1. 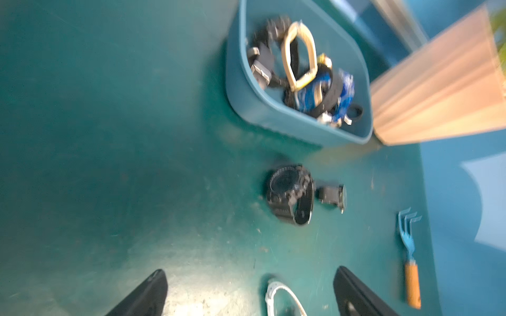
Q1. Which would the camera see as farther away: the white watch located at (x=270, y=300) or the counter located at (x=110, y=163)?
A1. white watch

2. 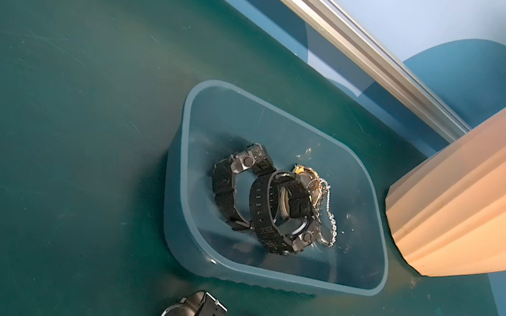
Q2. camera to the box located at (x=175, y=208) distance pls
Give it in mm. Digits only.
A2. 220

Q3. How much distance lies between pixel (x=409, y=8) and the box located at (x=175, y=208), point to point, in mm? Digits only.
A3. 428

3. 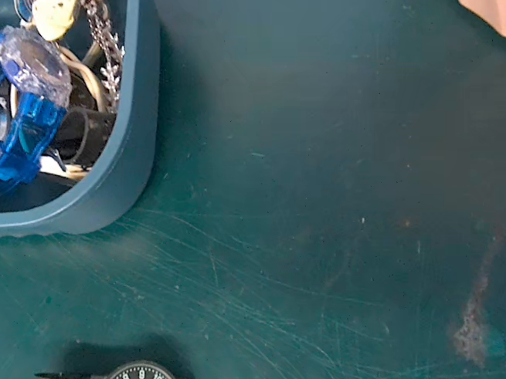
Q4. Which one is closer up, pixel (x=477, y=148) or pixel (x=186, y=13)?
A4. pixel (x=477, y=148)

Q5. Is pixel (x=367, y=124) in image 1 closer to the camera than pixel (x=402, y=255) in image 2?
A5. Yes

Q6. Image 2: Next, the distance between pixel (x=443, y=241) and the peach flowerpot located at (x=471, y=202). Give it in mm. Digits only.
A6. 64

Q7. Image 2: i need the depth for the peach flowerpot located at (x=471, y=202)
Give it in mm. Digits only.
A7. 392

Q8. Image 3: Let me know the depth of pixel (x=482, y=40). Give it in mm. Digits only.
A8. 272

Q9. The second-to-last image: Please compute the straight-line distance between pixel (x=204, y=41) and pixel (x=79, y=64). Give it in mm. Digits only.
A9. 156

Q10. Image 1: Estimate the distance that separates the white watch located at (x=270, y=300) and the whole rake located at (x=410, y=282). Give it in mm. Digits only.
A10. 383

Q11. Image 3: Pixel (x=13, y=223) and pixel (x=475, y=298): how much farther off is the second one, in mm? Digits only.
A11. 34

